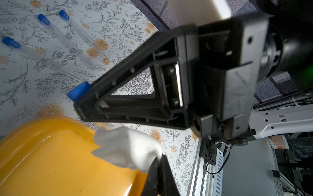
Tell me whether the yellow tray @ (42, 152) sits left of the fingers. Yes.
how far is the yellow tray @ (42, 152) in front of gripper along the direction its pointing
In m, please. About 0.068 m.
